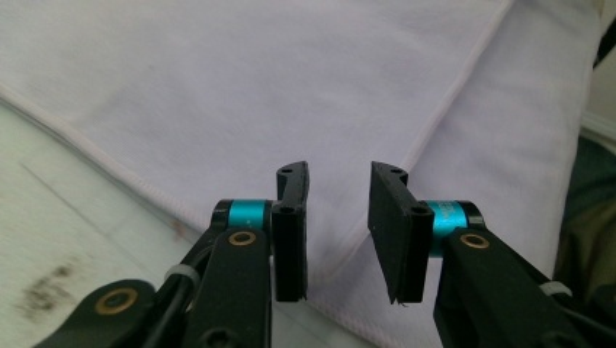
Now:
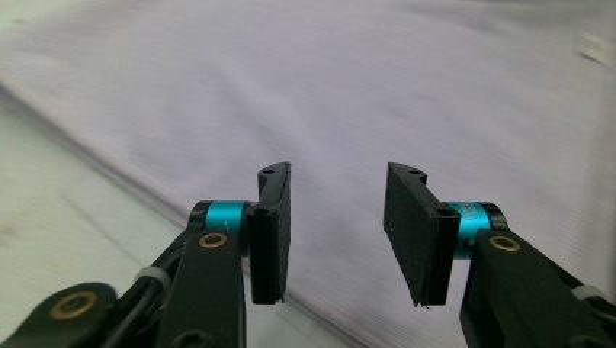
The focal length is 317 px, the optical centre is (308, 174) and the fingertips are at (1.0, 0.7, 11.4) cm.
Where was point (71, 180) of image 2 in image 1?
[32, 150]
